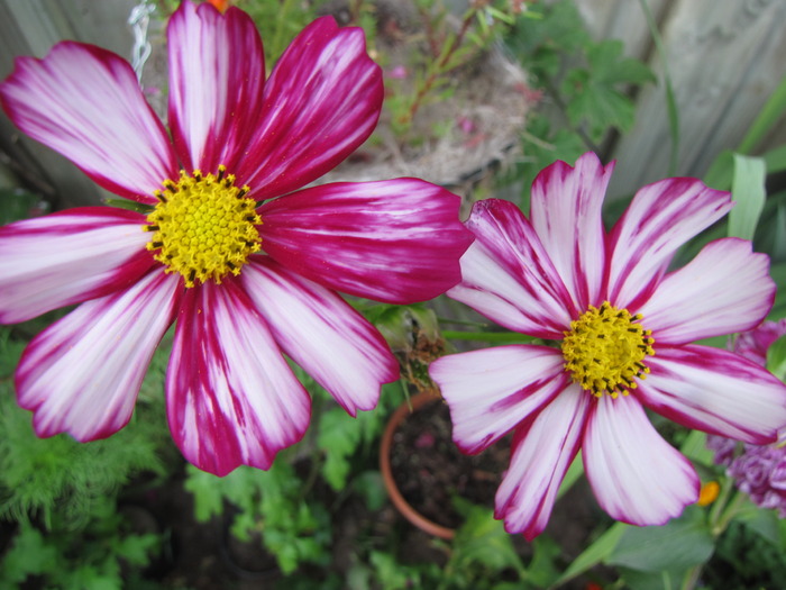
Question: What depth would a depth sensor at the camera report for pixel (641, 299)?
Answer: 6.0in.

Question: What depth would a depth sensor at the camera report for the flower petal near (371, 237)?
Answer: 5.2in.

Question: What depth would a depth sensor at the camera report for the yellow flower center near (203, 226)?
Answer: 5.6in.

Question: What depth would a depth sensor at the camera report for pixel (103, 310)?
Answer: 5.3in.

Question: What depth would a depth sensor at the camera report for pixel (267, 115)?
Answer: 5.4in.

